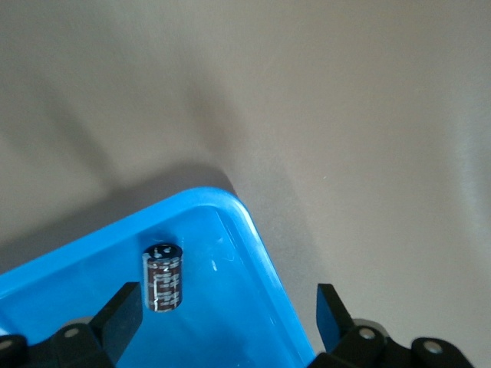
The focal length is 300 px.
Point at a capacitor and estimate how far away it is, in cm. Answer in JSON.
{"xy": [163, 278], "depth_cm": 22.6}
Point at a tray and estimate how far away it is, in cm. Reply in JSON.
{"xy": [257, 234], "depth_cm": 22.6}
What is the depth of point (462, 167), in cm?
28.0
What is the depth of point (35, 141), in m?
0.207
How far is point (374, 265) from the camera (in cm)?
29.7
